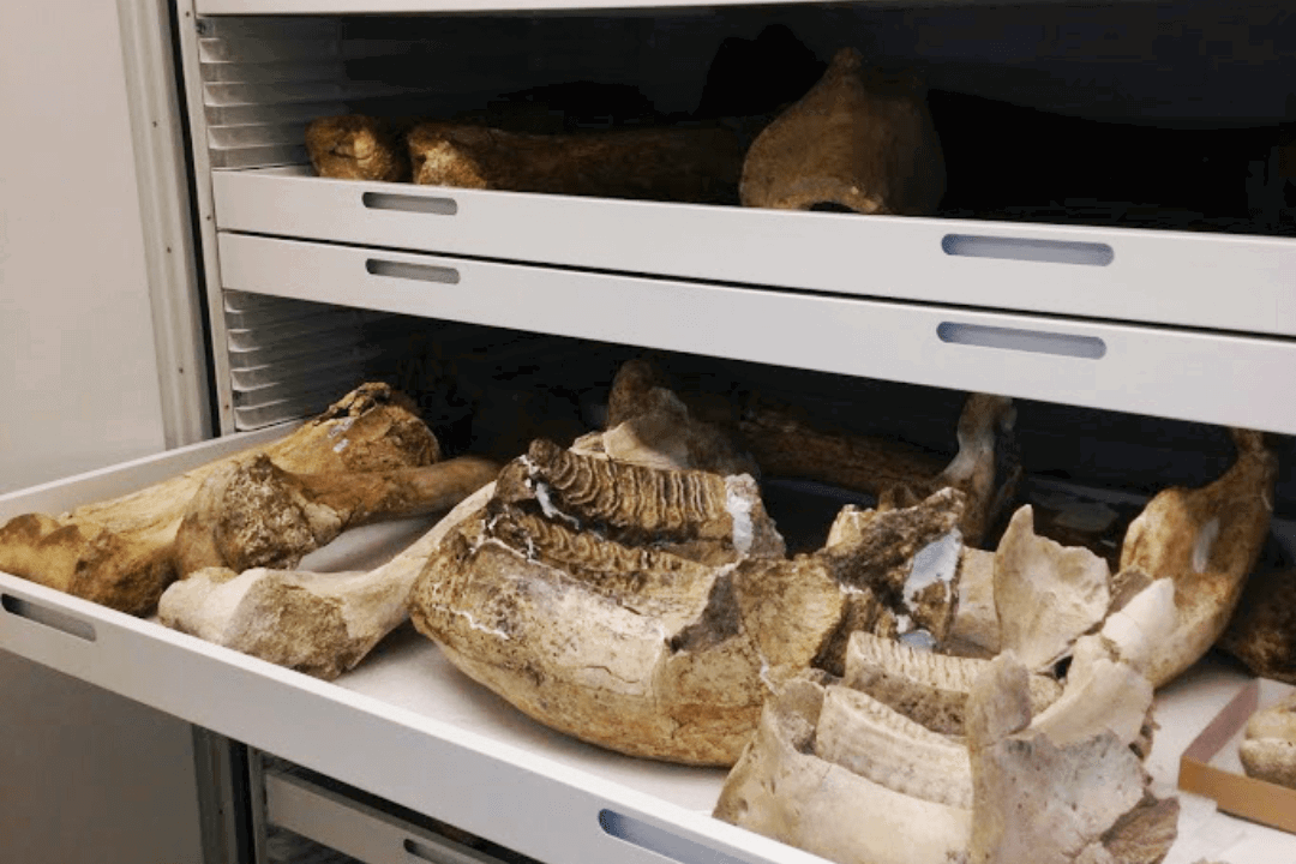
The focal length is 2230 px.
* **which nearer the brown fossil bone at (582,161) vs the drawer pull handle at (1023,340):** the drawer pull handle
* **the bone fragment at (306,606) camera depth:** 2.01 meters
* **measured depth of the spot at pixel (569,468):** 2.06 meters
